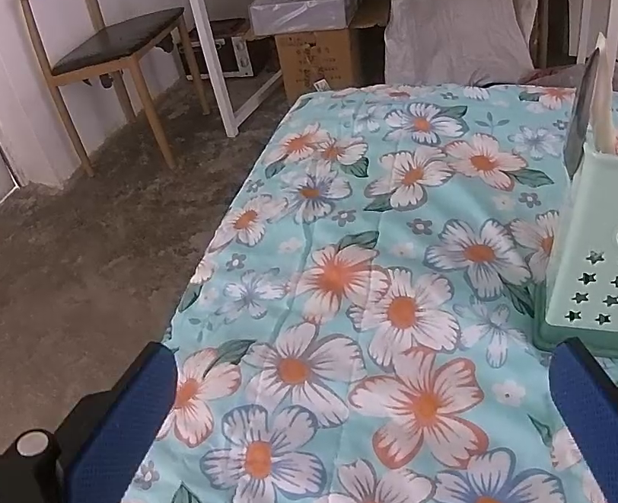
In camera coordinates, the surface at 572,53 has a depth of 140.5 cm.
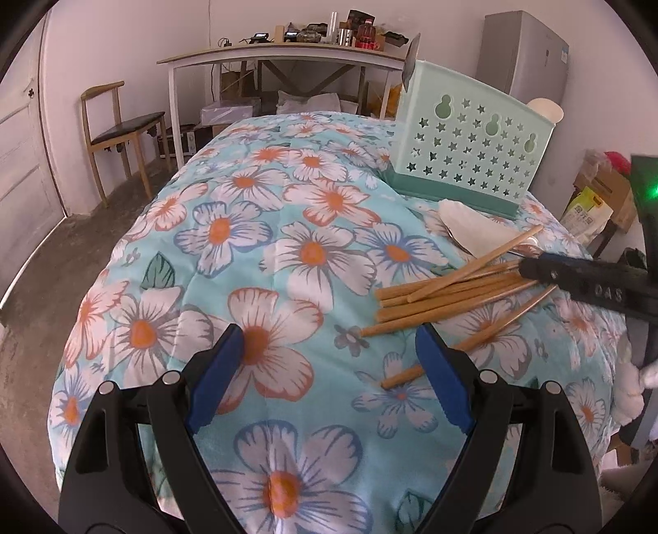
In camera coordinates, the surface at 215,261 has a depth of 14.2 cm.
